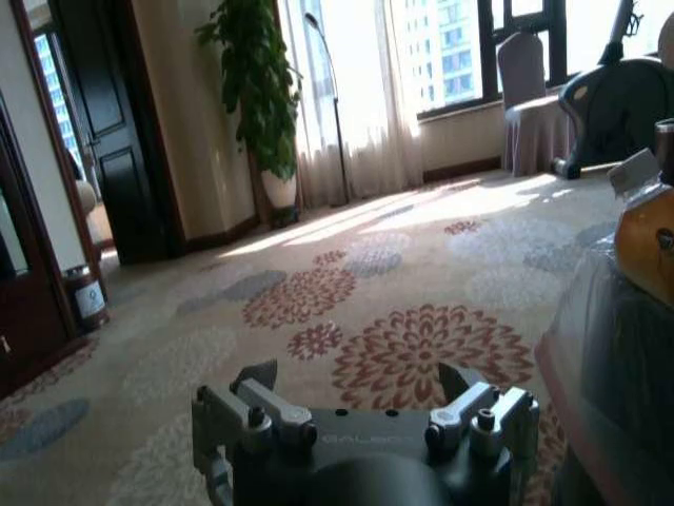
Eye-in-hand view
The spot at [370, 95] sits 3.43 meters from the camera.
The spot at [617, 33] sits 2.32 meters from the camera.
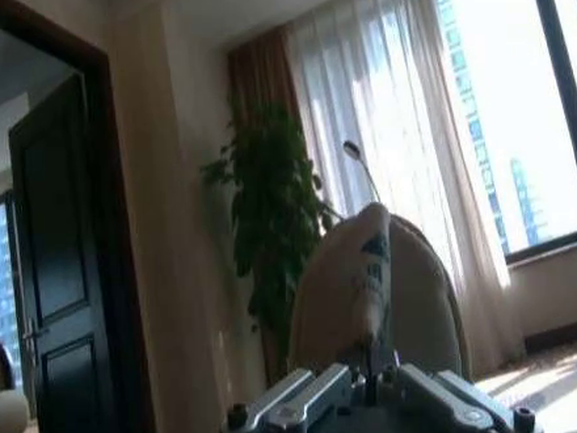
The spot at [46, 96] sits 2.94 meters from the camera.
The spot at [333, 158] sits 3.32 meters from the camera.
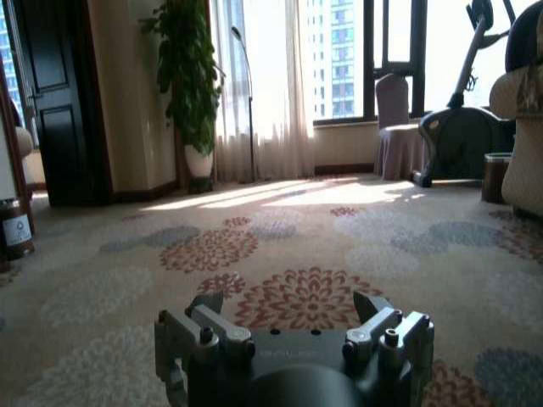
The spot at [74, 384] sits 0.77 meters from the camera.
The spot at [50, 218] sits 2.54 meters from the camera.
